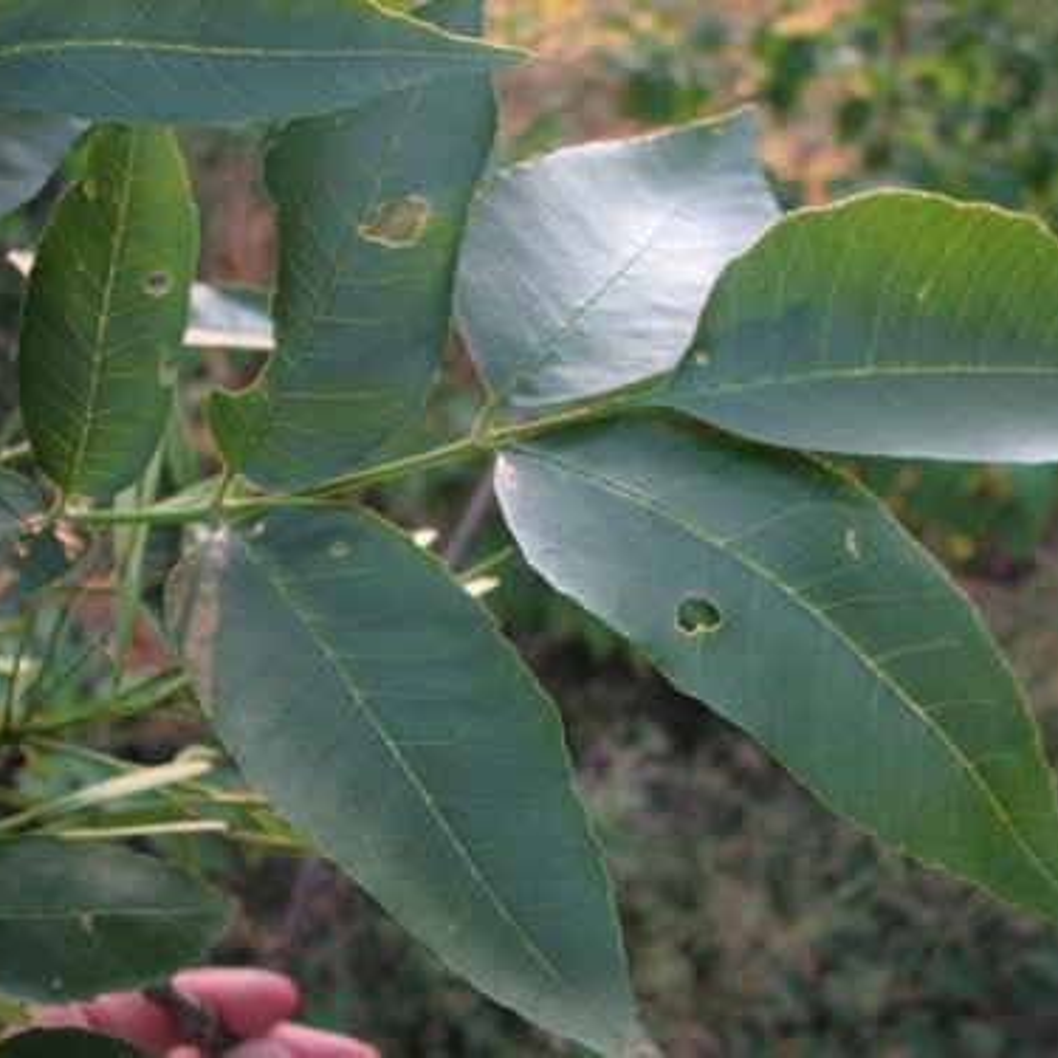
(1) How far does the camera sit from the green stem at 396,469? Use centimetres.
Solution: 37.8 centimetres
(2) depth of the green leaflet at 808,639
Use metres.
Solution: 0.352 metres
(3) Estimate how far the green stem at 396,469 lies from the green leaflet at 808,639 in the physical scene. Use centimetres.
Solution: 6.8 centimetres
